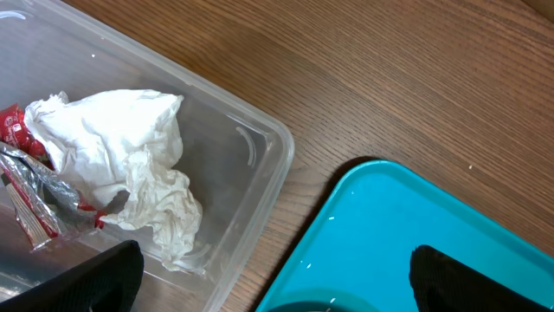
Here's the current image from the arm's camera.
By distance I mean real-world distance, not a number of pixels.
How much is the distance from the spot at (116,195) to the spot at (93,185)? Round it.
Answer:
2 cm
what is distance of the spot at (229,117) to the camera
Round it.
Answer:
27 cm
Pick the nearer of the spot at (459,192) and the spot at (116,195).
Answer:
the spot at (116,195)
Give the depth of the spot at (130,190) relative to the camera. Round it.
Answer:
25 cm
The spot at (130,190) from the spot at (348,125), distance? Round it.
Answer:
21 cm
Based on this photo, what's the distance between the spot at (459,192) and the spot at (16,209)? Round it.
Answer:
40 cm
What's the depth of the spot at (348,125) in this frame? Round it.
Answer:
28 cm
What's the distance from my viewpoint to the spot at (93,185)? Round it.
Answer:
24 cm
